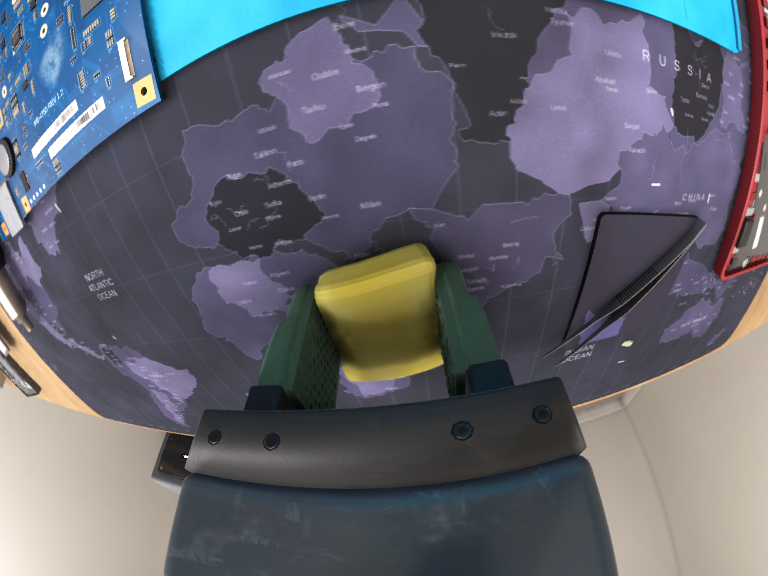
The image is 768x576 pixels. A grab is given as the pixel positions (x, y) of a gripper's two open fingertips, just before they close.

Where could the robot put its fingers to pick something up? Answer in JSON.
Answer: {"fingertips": [[623, 276], [637, 307]]}

